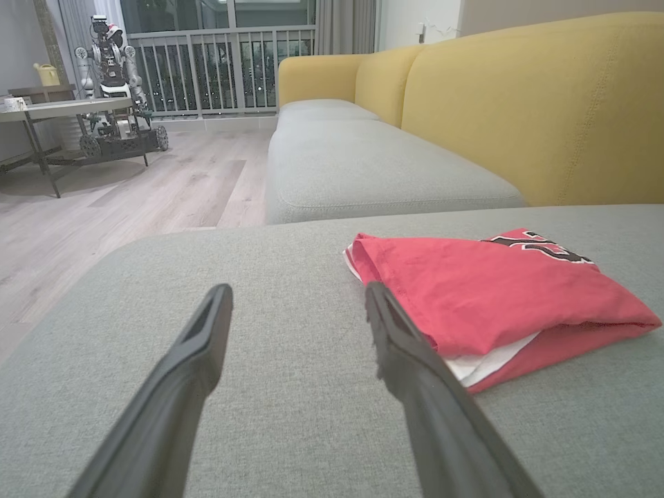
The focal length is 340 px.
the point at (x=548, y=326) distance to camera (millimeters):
263
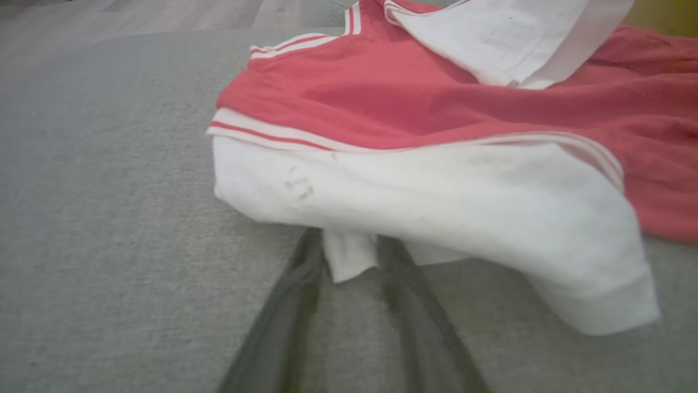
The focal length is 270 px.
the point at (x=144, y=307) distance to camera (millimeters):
83
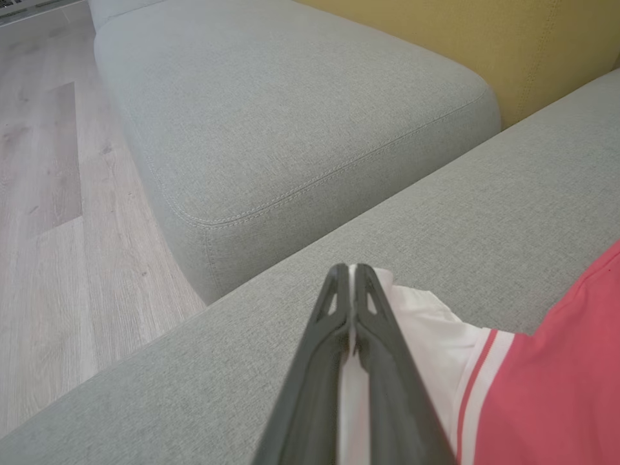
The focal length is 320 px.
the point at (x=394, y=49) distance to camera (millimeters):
538
